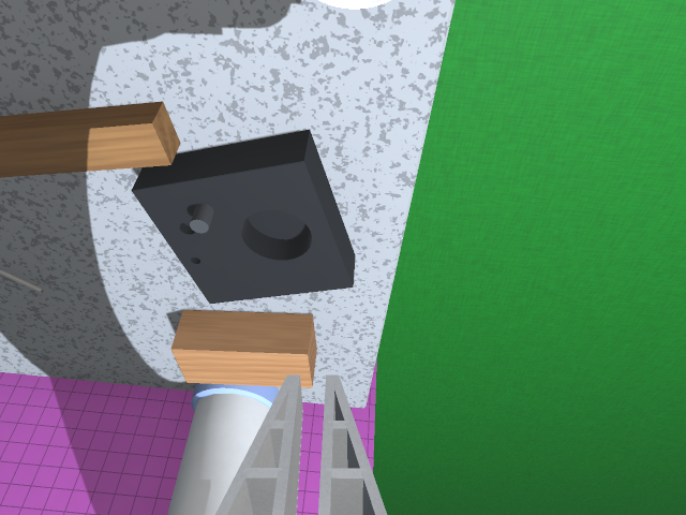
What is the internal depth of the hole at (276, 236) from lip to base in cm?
2.0
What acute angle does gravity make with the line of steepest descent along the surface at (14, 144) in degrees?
90
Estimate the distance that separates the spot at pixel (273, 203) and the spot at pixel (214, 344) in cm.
16.8
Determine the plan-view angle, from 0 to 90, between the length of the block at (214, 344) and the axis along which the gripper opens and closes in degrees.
1
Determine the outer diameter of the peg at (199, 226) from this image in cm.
1.2
